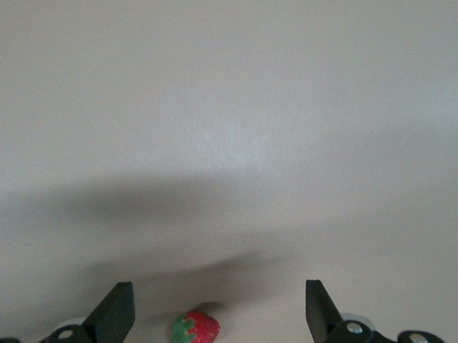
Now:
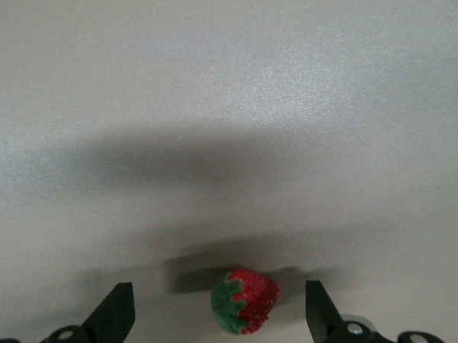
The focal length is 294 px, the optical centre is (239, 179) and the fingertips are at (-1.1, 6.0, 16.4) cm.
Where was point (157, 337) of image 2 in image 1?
out of view
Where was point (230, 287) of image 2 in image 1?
[185, 324]
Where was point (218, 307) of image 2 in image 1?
[176, 340]
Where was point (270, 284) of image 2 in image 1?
[213, 322]
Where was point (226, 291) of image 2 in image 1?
[182, 327]
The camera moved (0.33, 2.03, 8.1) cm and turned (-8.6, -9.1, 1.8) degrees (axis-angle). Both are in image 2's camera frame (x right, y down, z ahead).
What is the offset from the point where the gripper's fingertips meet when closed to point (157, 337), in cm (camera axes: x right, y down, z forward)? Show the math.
Match in image 1: out of view, so can't triangulate
Depth: about 16.9 cm
Right of the camera = (x - centre x) * depth / focal length = (157 - 239) * 16.9 / 294 = -4.7 cm
Down from the camera = (y - centre y) * depth / focal length = (337 - 179) * 16.9 / 294 = 9.1 cm
From the fingertips = (right, down, depth) - fingertips = (-4.7, 9.1, 16.9) - (-1.1, 6.0, 16.4) = (-3.6, 3.1, 0.5) cm
Between the fingers? no
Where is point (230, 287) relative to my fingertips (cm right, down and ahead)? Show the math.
Match in image 1: (185, 324)
Lens distortion: small, but the parallax is too slight for a reliable depth
Depth: about 14.5 cm
Right of the camera = (x - centre x) * depth / focal length = (230 - 239) * 14.5 / 294 = -0.4 cm
Down from the camera = (y - centre y) * depth / focal length = (287 - 179) * 14.5 / 294 = 5.3 cm
From the fingertips = (right, down, depth) - fingertips = (-0.4, 5.3, 14.5) - (-1.1, 6.0, 16.4) = (0.7, -0.7, -1.9) cm
Between the fingers? yes
